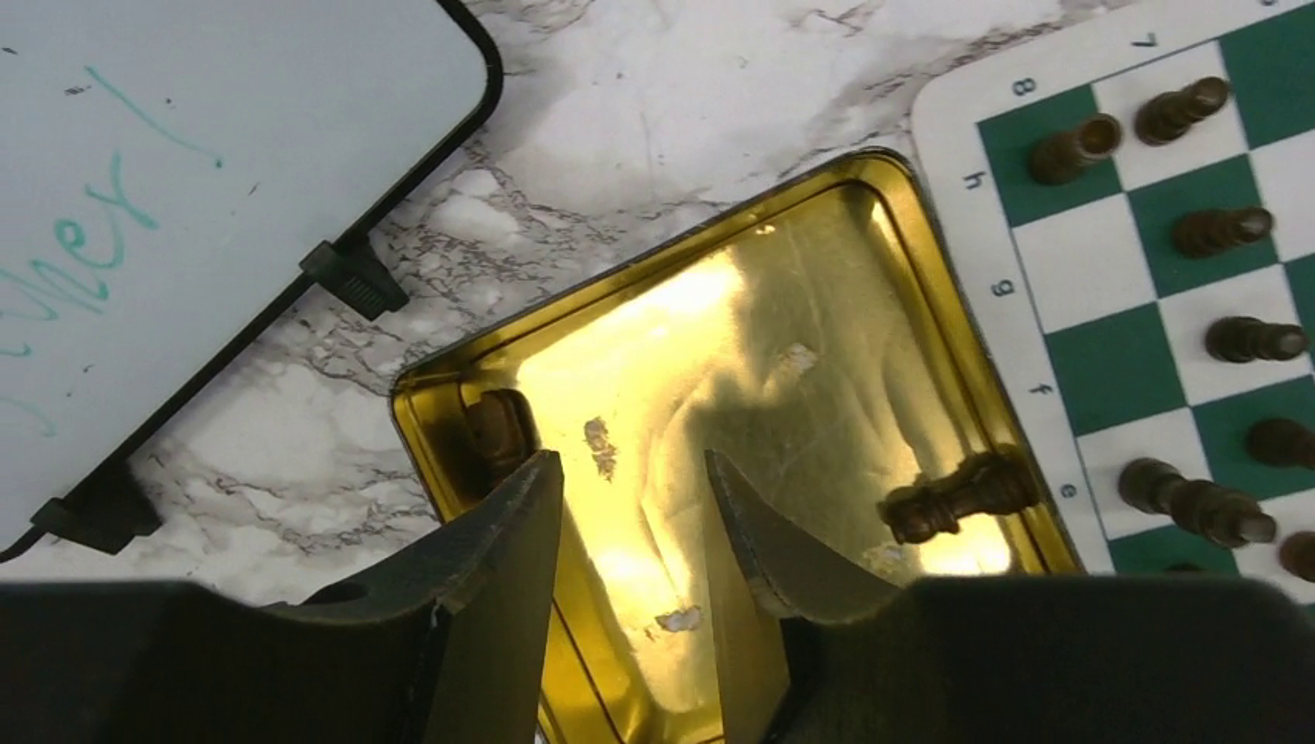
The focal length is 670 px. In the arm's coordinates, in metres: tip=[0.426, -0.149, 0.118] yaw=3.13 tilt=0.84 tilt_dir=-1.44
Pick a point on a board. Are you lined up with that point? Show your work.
Board: pixel (1094, 306)
Going straight down, the gripper lands at: (682, 419)
Error right in the image ≈ 0.139 m
Error up in the image ≈ 0.040 m
Image right, in the arm's axes = (cos(yaw), sin(yaw)) = (cos(3.13), sin(3.13)) = (-1.000, 0.012)
Image up, in the arm's axes = (-sin(yaw), cos(yaw)) = (-0.012, -1.000)
Move = error right * image right + error up * image up = 0.139 * (-1.000, 0.012) + 0.040 * (-0.012, -1.000) = (-0.139, -0.038) m
Goal = tip + move = (0.426, -0.149) + (-0.139, -0.038) = (0.287, -0.187) m
Distance to move = sqrt((-0.139)^2 + (-0.038)^2) = 0.144 m
Lined up (within 0.02 m)? 0.144 >= 0.02, so no
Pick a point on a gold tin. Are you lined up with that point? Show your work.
Gold tin: pixel (774, 344)
Going straight down, the gripper lands at: (682, 419)
Error right in the image ≈ 0.033 m
Error up in the image ≈ 0.026 m
Image right, in the arm's axes = (cos(yaw), sin(yaw)) = (cos(3.13), sin(3.13)) = (-1.000, 0.012)
Image up, in the arm's axes = (-sin(yaw), cos(yaw)) = (-0.012, -1.000)
Move = error right * image right + error up * image up = 0.033 * (-1.000, 0.012) + 0.026 * (-0.012, -1.000) = (-0.033, -0.026) m
Goal = tip + move = (0.426, -0.149) + (-0.033, -0.026) = (0.393, -0.175) m
Distance to move = sqrt((-0.033)^2 + (-0.026)^2) = 0.042 m
Lined up (within 0.02 m)? 0.042 >= 0.02, so no
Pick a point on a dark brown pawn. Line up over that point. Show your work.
Dark brown pawn: pixel (1176, 109)
Going straight down, the gripper lands at: (682, 419)
Error right in the image ≈ 0.150 m
Error up in the image ≈ 0.097 m
Image right, in the arm's axes = (cos(yaw), sin(yaw)) = (cos(3.13), sin(3.13)) = (-1.000, 0.012)
Image up, in the arm's axes = (-sin(yaw), cos(yaw)) = (-0.012, -1.000)
Move = error right * image right + error up * image up = 0.150 * (-1.000, 0.012) + 0.097 * (-0.012, -1.000) = (-0.151, -0.095) m
Goal = tip + move = (0.426, -0.149) + (-0.151, -0.095) = (0.275, -0.244) m
Distance to move = sqrt((-0.151)^2 + (-0.095)^2) = 0.178 m
Lined up to begin with (within 0.02 m)? 0.178 >= 0.02, so no
